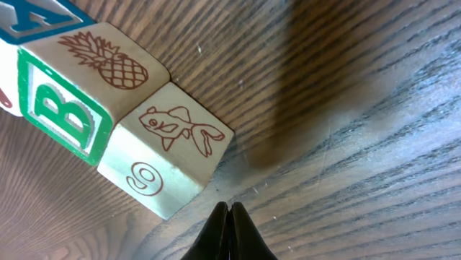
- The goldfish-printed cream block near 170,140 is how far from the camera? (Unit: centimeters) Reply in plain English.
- Looking through the camera, the goldfish-printed cream block near 170,140 is about 7.0 cm away.
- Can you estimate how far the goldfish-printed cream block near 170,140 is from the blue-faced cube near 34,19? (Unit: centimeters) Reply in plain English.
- The distance of the blue-faced cube near 34,19 from the goldfish-printed cream block near 170,140 is about 5.4 cm.
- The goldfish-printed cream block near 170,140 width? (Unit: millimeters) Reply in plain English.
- From the image, the width of the goldfish-printed cream block near 170,140 is estimated at 30 mm.
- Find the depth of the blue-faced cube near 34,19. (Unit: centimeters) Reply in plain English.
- From the viewpoint of this photo, the blue-faced cube near 34,19 is 6.9 cm away.
